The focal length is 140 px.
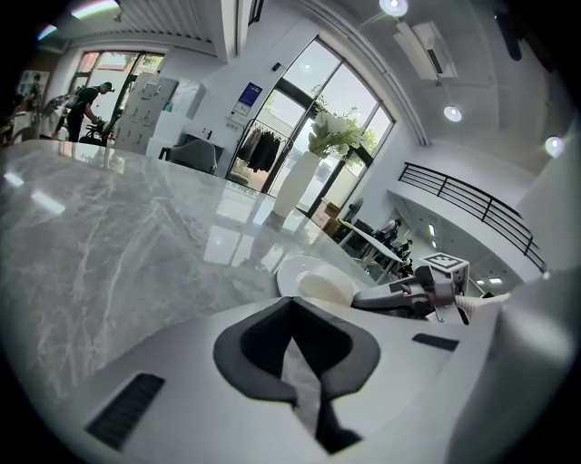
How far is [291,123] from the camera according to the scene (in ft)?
8.97

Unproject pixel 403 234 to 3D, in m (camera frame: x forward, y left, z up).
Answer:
(5.992, -5.855, -0.129)

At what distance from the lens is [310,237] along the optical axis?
0.43 metres

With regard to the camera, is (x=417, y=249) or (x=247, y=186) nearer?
(x=247, y=186)

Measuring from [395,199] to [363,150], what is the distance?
96.63 inches

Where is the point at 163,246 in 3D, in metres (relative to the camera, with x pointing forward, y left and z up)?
(0.127, 0.148, -0.017)

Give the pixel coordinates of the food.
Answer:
[327,288]

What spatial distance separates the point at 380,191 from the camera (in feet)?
13.52

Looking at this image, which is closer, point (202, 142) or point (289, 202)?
point (289, 202)

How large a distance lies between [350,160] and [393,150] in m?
1.63

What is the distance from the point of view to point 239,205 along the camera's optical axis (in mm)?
343

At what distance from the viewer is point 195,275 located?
12.5 cm

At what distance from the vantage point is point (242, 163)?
2.90 metres

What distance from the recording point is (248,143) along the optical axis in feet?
7.74

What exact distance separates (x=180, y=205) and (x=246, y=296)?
20.1cm

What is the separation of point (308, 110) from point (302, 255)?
12.353ft

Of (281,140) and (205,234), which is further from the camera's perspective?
(281,140)

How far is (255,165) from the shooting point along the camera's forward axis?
246.6cm

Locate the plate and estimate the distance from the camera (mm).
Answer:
[300,269], 227 mm
